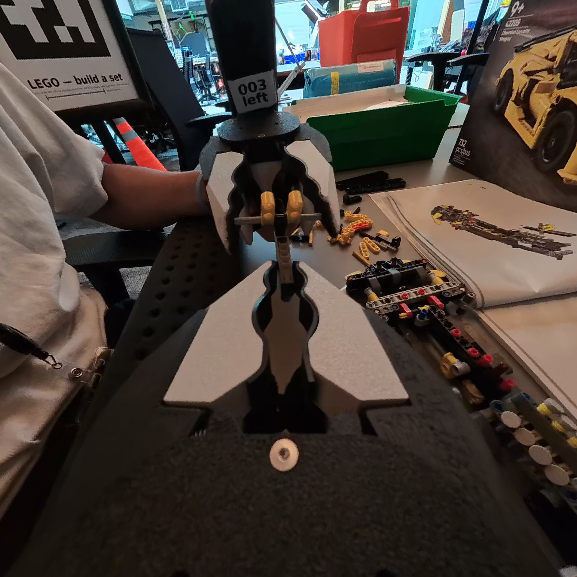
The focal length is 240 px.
Judging from the image, how far is the spot at pixel column 409, row 400 from the spot at pixel column 465, row 225 (mm)? Reply in plain English.
A string stretched from the spot at pixel column 409, row 400 to the spot at pixel column 465, row 225 would measure 342 mm.
The spot at pixel column 418, row 22 — depth (mm)? Reply in plain English.
In camera coordinates, the spot at pixel column 418, row 22 has a depth of 3978 mm.
Assess if the spot at pixel column 409, row 400 is at a larger distance from the camera than the spot at pixel column 357, row 120.
no
Along the viewing direction, how far away is the spot at pixel column 154, row 54 (mm)? Reply in plain English.
Measured from the camera, the spot at pixel column 154, row 54 is 1081 mm away.
please estimate depth for the spot at pixel column 416, row 390
Measure in mm. Reply in plain English.
The distance between the lens and the spot at pixel column 416, row 390 is 66 mm.
Judging from the image, how far is the spot at pixel column 418, row 22 from the spot at pixel column 357, row 120 (mm)? Reply in plain English.
The spot at pixel column 418, row 22 and the spot at pixel column 357, row 120 are 5767 mm apart.
